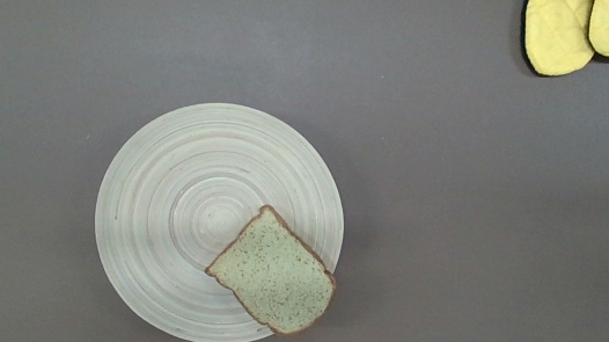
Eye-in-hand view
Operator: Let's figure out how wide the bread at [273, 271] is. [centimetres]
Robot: About 13.9 cm across.
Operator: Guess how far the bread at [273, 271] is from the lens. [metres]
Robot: The bread at [273, 271] sits about 0.551 m away.
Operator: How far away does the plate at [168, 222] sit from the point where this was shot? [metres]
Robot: I'd estimate 0.568 m.
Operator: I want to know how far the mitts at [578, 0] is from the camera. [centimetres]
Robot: The mitts at [578, 0] sits about 54.1 cm away.
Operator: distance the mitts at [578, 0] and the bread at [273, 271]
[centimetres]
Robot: Looks like 49.6 cm.
